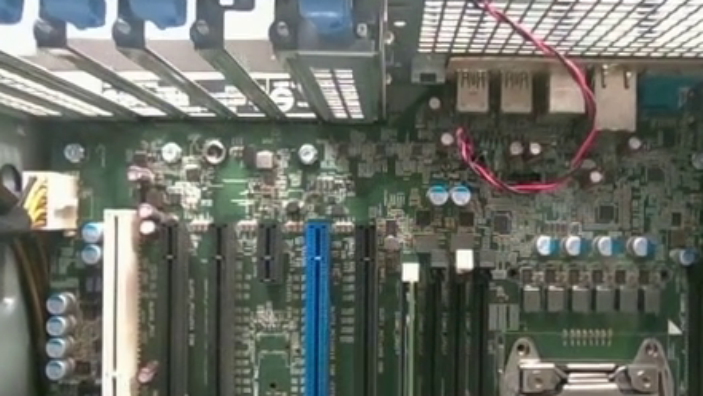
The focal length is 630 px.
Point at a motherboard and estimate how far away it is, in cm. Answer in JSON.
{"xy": [295, 299], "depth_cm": 27.3}
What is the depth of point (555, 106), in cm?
24.7
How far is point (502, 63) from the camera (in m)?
0.24
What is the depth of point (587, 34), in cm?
21.2
